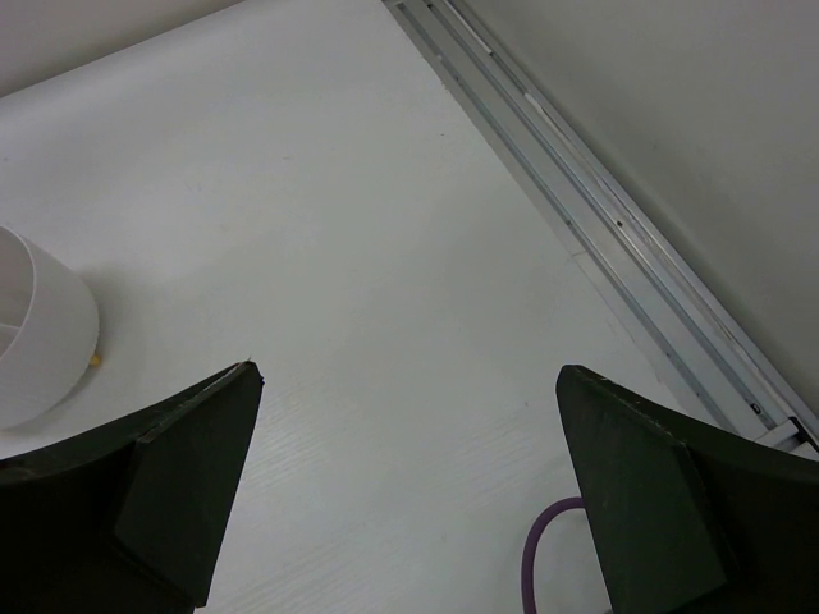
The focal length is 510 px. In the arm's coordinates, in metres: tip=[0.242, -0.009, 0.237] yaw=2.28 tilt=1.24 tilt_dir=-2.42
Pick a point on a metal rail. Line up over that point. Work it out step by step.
Metal rail: at (600, 232)
Going straight down, the gripper lands at: (428, 456)
Offset right in the image: about 0.160 m
Offset up in the image: about 0.197 m
Image right, in the arm's axes = (cos(yaw), sin(yaw)) = (cos(2.28), sin(2.28)) = (-0.651, 0.759)
Image up, in the arm's axes = (-sin(yaw), cos(yaw)) = (-0.759, -0.651)
Move = offset right * image right + offset up * image up = 0.160 * (-0.651, 0.759) + 0.197 * (-0.759, -0.651) = (-0.254, -0.007) m
Goal = tip + move = (0.242, -0.009) + (-0.254, -0.007) = (-0.012, -0.016) m
Distance to move = sqrt((-0.254)^2 + (-0.007)^2) = 0.254 m
Lined up already (within 0.02 m)? 0.254 >= 0.02, so no
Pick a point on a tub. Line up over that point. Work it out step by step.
Tub: at (39, 335)
Going straight down, the gripper lands at: (428, 456)
Offset right in the image: about -0.266 m
Offset up in the image: about 0.074 m
Image right, in the arm's axes = (cos(yaw), sin(yaw)) = (cos(2.28), sin(2.28)) = (-0.651, 0.759)
Image up, in the arm's axes = (-sin(yaw), cos(yaw)) = (-0.759, -0.651)
Move = offset right * image right + offset up * image up = -0.266 * (-0.651, 0.759) + 0.074 * (-0.759, -0.651) = (0.117, -0.250) m
Goal = tip + move = (0.242, -0.009) + (0.117, -0.250) = (0.359, -0.259) m
Distance to move = sqrt(0.117^2 + (-0.250)^2) = 0.276 m
Lined up already (within 0.02 m)? 0.276 >= 0.02, so no
